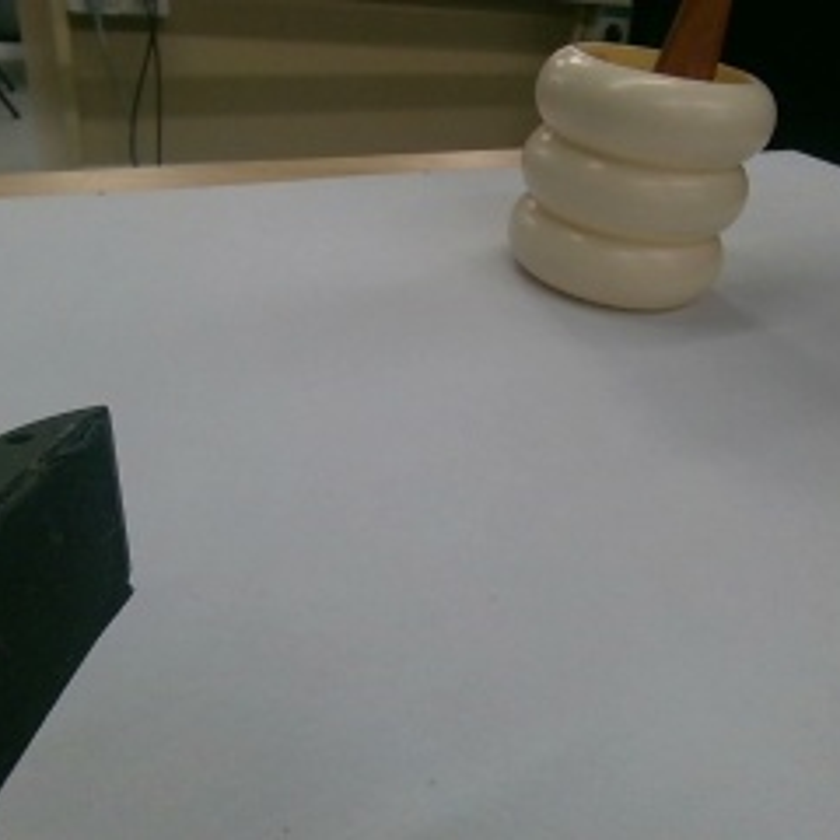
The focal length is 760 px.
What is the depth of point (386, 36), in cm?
153.5
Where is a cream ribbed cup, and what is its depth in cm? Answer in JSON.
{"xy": [645, 141], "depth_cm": 30.4}
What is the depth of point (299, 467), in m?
0.23
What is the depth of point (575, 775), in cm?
16.0
